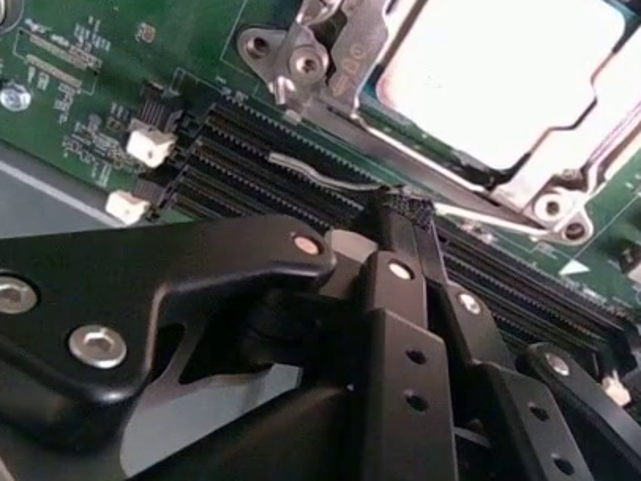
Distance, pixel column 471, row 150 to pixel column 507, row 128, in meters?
Around 0.010 meters.
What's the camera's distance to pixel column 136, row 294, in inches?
The camera is 3.3 inches from pixel column 136, row 294.
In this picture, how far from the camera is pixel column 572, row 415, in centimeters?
Depth: 10.4 centimeters.
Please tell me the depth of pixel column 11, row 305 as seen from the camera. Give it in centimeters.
7.4 centimeters, roughly.
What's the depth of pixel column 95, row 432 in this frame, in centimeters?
Depth: 7.1 centimeters.
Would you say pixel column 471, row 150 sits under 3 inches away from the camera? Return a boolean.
False
